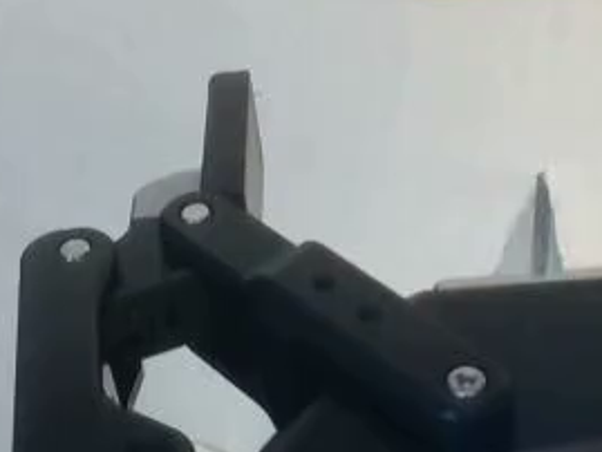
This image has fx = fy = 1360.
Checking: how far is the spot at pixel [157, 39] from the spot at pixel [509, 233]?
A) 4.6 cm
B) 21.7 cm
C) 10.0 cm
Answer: B)
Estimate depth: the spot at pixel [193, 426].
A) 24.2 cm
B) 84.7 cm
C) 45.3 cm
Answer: B)
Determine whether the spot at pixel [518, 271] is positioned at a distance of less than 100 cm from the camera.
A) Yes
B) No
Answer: A)
